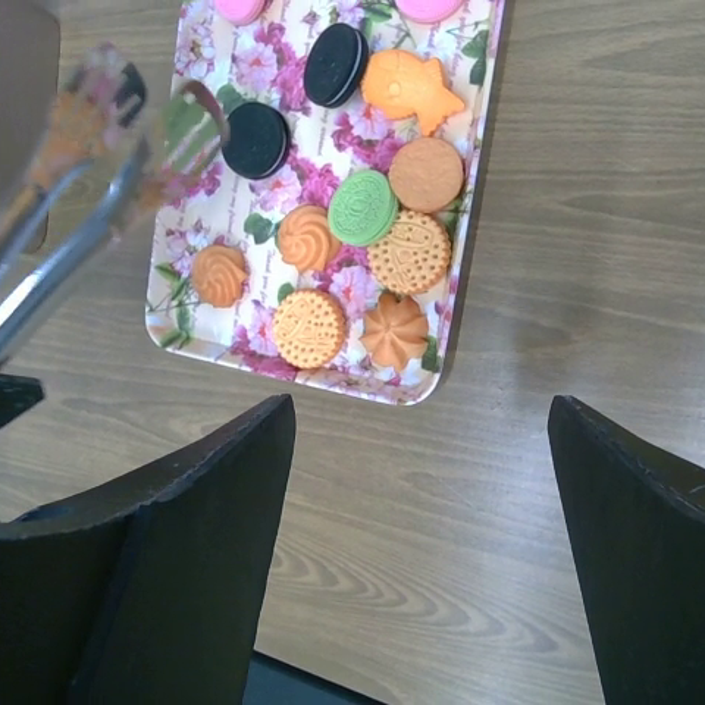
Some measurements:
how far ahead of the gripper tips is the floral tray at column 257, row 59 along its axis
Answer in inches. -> 11.6 in ahead.
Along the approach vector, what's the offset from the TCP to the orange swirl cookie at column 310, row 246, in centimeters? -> Still 18.5 cm.
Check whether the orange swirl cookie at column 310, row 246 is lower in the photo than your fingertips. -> No.
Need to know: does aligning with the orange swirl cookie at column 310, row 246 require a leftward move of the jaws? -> yes
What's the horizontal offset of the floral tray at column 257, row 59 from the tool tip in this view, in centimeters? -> Something like 10.2 cm left.
